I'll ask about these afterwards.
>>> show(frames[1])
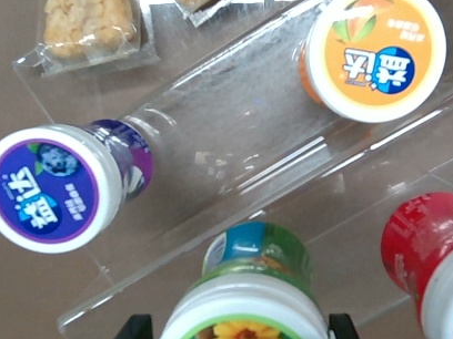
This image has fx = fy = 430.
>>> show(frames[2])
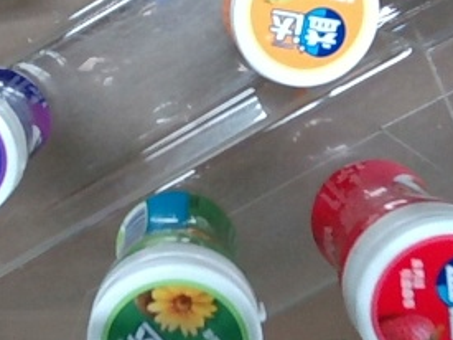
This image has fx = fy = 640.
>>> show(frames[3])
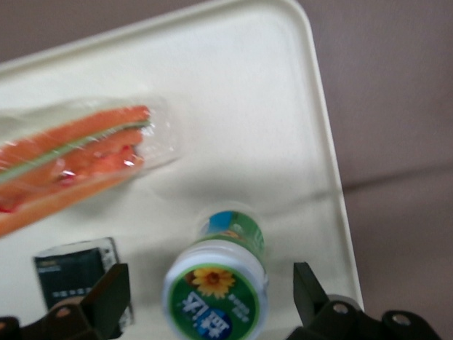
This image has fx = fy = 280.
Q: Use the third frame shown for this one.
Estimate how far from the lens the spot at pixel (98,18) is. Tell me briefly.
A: Approximately 20.7 cm.
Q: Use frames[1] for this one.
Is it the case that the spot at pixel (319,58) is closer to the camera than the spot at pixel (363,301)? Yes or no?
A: Yes
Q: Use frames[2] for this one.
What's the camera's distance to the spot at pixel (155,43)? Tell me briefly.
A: Close to 39.5 cm.
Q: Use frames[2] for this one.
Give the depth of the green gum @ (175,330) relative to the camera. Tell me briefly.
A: Roughly 19.5 cm.
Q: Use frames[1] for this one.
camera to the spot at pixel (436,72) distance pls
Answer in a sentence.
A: Its depth is about 16.2 cm.
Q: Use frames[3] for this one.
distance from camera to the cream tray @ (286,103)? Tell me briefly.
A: Looks like 19.7 cm.
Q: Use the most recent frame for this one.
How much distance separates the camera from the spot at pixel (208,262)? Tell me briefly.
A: Looks like 13.6 cm.
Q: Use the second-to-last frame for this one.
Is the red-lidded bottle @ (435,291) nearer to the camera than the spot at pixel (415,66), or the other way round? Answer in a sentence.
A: The red-lidded bottle @ (435,291) sits closer.
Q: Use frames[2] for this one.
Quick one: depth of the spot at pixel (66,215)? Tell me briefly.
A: Estimated at 40.4 cm.
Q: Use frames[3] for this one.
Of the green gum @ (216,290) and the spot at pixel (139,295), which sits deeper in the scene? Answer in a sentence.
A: I'd go with the spot at pixel (139,295).
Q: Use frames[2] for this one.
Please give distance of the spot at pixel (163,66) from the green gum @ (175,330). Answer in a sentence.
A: That's roughly 23.5 cm.
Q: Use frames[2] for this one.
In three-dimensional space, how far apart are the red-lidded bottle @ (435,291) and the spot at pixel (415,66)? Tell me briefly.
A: Estimated: 21.8 cm.
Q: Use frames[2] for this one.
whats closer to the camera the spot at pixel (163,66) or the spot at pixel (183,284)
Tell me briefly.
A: Should be the spot at pixel (183,284).
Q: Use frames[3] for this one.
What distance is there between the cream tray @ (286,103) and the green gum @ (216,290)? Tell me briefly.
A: Just about 13.1 cm.
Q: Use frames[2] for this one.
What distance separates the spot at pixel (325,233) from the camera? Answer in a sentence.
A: The depth is 25.6 cm.
